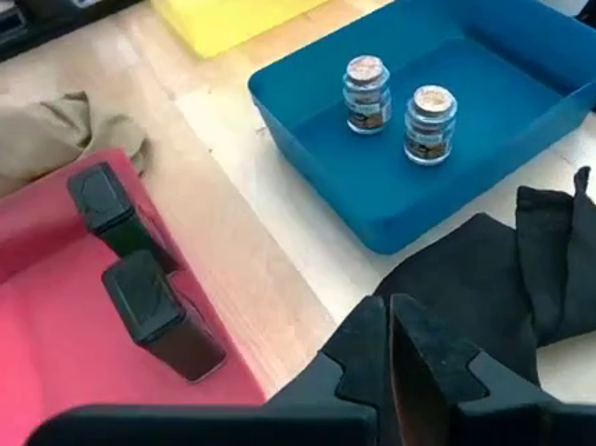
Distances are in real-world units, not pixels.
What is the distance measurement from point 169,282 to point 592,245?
25.1 centimetres

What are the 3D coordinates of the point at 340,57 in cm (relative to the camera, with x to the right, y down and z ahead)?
(4.0, -15.1, 40.7)

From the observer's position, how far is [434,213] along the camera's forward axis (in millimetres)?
313

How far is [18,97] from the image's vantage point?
1.728 feet

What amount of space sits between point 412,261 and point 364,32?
0.761 ft

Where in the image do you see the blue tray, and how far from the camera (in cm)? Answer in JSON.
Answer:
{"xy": [504, 66], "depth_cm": 42.6}

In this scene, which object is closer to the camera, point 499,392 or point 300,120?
point 499,392

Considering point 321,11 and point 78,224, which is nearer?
point 78,224

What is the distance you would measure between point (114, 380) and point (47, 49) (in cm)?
44.5

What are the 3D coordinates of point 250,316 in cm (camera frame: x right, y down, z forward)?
(-3.3, 6.9, 32.8)

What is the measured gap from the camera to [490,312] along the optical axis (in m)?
0.24

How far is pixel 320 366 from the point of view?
2.65 inches

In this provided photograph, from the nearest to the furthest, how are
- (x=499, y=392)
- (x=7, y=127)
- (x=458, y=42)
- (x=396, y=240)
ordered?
1. (x=499, y=392)
2. (x=396, y=240)
3. (x=7, y=127)
4. (x=458, y=42)

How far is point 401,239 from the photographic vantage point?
318 mm

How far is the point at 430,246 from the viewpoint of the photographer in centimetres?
28.8

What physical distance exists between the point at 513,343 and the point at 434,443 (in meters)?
0.18

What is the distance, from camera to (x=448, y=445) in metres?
0.06

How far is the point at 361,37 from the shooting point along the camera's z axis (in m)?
0.41
